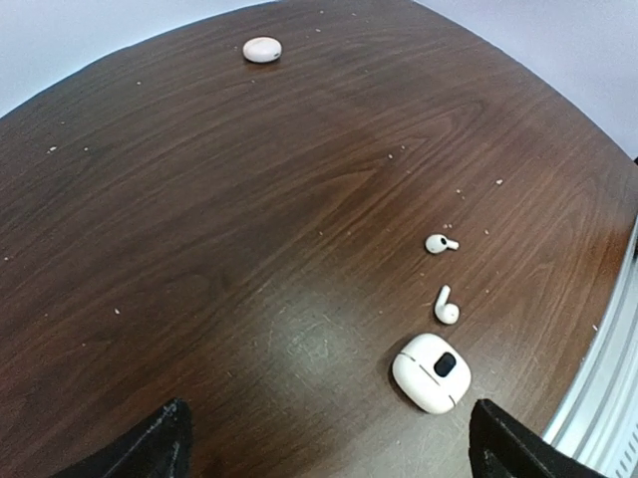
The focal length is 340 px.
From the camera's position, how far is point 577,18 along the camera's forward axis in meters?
0.401

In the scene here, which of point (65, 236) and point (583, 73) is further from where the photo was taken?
point (583, 73)

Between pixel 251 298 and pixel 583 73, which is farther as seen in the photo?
pixel 583 73

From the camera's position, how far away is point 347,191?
0.961ft

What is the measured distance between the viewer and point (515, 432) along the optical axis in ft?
0.223

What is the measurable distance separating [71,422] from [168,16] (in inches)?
22.91

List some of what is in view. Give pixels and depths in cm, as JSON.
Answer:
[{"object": "case", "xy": [427, 377], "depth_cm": 19.8}]

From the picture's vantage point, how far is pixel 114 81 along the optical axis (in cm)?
35.3

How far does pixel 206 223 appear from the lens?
0.262 meters

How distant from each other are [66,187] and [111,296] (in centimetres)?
14.4

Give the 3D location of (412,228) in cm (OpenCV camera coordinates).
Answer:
(7.2, -1.8, 28.2)

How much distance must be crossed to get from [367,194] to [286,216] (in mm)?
75

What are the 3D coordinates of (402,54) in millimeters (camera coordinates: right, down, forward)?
(113, -295, 441)

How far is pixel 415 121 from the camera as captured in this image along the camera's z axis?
1.166 ft

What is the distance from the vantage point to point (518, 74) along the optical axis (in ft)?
1.578

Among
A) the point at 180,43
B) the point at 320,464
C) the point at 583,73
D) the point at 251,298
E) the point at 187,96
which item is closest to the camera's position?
the point at 320,464

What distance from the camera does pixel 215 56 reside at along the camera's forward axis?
389 mm

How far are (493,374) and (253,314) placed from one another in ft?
0.615
